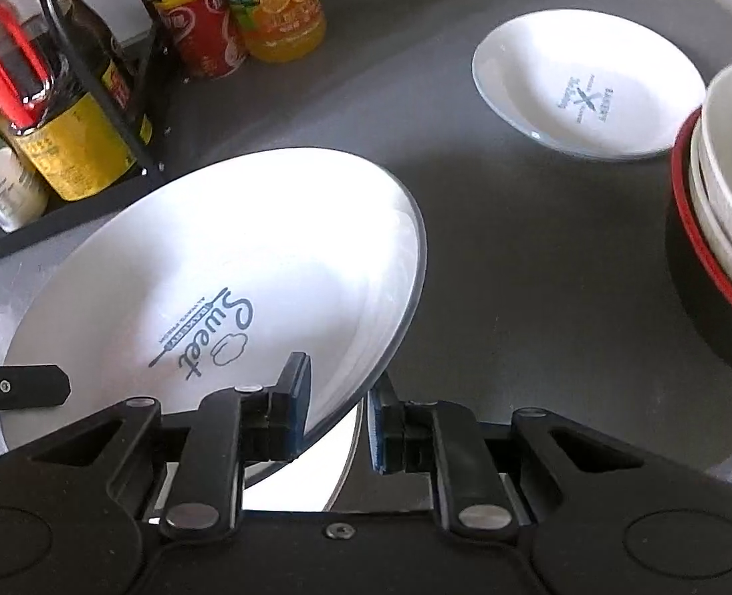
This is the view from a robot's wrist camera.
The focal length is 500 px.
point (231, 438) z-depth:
7.7 centimeters.
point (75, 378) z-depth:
18.1 centimeters.
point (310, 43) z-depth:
40.5 centimeters.
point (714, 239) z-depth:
15.8 centimeters.
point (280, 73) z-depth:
40.3 centimeters.
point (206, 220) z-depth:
21.7 centimeters.
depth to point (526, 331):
24.7 centimeters.
